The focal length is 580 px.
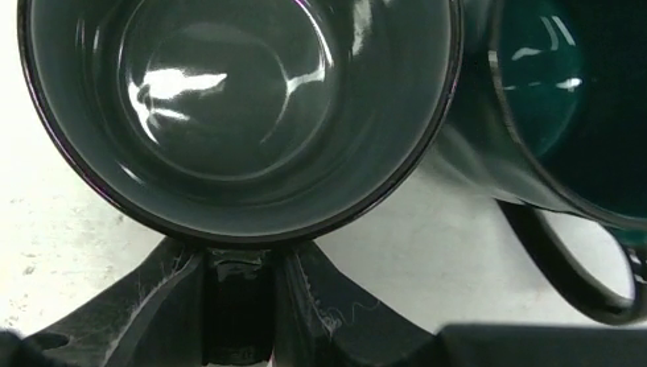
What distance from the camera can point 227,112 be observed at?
5.74 inches

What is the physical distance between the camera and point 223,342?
12.7cm

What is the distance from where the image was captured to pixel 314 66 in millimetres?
147

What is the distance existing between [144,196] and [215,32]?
51 millimetres

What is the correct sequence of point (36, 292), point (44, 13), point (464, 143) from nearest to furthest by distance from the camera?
point (44, 13) < point (464, 143) < point (36, 292)

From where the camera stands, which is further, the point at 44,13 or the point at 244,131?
the point at 244,131

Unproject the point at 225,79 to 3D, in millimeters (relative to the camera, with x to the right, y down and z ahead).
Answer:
(-25, -27, 145)

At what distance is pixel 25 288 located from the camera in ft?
0.621

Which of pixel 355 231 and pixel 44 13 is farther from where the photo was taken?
pixel 355 231

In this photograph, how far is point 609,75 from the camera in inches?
8.08

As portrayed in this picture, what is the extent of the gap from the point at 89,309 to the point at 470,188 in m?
0.173

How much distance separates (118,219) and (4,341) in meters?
0.168

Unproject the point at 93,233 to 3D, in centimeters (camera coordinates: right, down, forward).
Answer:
(-8.1, 1.8, 19.4)

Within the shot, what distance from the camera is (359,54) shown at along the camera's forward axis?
0.140m

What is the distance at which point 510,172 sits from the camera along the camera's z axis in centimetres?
14.8

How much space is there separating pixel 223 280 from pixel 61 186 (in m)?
0.099

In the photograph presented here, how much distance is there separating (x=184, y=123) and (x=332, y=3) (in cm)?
4.7

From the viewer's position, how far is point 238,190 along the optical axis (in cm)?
14.2

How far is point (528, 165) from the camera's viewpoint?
139 millimetres

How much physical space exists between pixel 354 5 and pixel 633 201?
9.0 centimetres

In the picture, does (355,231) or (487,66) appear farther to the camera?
(355,231)

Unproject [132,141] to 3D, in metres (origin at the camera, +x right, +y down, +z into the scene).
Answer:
(-0.047, -0.010, 0.136)

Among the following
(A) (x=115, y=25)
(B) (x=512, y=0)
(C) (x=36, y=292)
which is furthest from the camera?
(B) (x=512, y=0)
